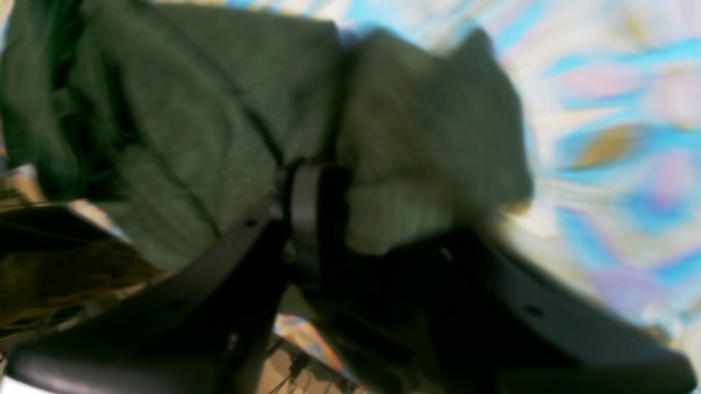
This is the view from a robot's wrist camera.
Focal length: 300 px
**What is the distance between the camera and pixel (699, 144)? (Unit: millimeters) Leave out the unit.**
65

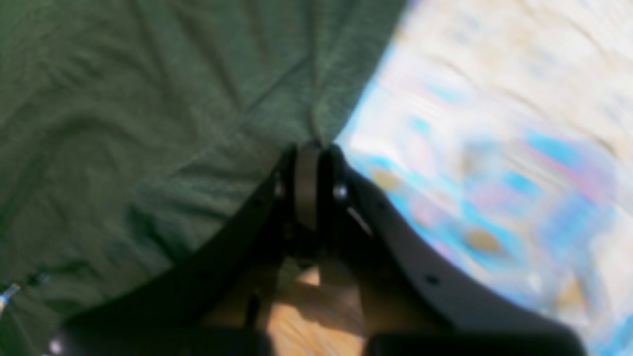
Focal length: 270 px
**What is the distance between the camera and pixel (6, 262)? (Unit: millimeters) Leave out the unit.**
162

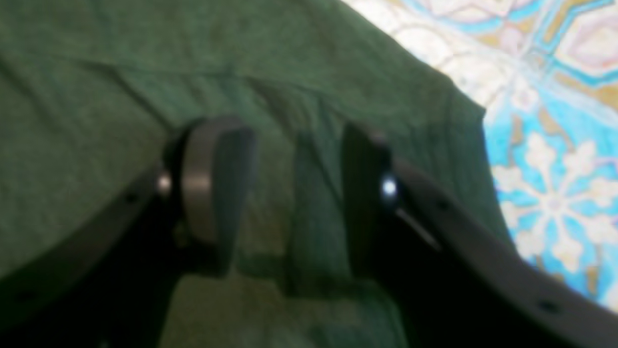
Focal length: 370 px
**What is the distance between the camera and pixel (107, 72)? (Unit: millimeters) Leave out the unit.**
192

